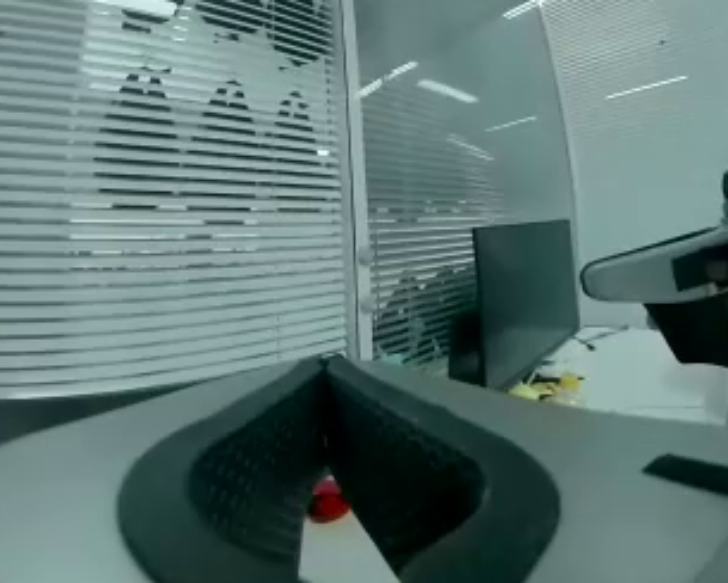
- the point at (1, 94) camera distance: 31cm
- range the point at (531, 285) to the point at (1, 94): 112cm
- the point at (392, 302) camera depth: 82cm
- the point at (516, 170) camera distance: 115cm
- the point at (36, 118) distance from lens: 35cm
